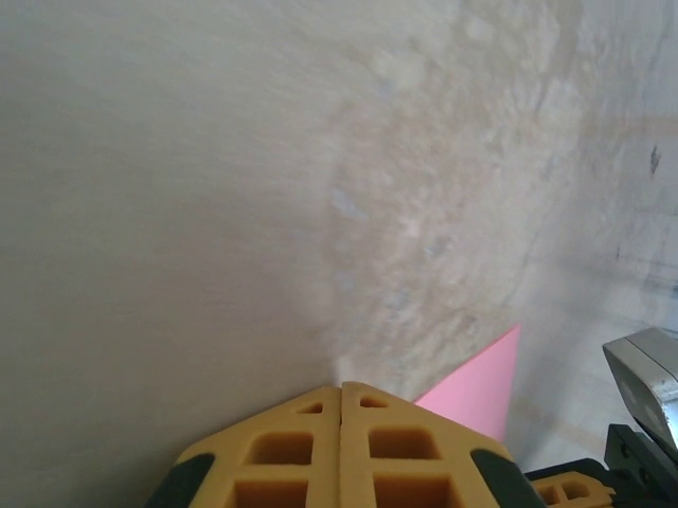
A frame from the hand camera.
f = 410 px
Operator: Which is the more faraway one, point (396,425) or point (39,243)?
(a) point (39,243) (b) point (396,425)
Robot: (b)
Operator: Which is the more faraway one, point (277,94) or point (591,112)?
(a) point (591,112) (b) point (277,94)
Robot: (a)
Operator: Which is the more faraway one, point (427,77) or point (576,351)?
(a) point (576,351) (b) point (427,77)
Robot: (a)
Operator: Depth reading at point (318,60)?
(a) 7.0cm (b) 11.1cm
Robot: (a)
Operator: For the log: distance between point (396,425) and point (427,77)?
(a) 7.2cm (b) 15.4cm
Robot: (a)
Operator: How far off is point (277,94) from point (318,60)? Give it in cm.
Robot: 1.0cm
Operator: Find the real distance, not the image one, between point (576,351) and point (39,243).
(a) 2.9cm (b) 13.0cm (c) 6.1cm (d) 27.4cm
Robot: (d)
